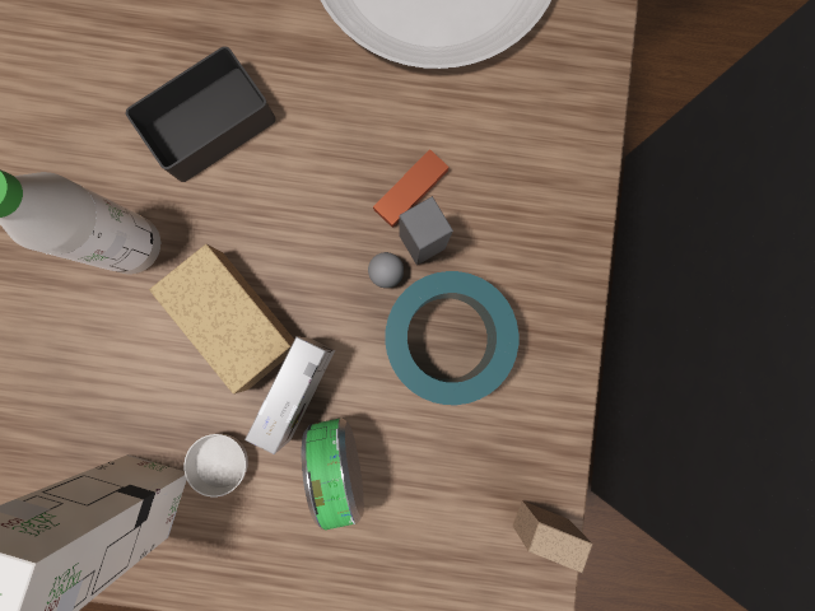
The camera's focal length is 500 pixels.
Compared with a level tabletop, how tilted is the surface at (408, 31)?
0 degrees
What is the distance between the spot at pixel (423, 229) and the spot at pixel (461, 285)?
6.2 centimeters
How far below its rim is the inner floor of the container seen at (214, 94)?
3.3 centimeters
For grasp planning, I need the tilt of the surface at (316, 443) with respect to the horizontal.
47 degrees
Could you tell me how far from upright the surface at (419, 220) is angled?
90 degrees
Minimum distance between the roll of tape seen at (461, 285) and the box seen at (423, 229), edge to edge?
1.8 centimeters
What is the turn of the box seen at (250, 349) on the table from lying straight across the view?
50 degrees
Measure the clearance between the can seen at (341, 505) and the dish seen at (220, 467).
6.1 centimeters
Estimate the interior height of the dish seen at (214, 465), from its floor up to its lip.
1.5 centimeters
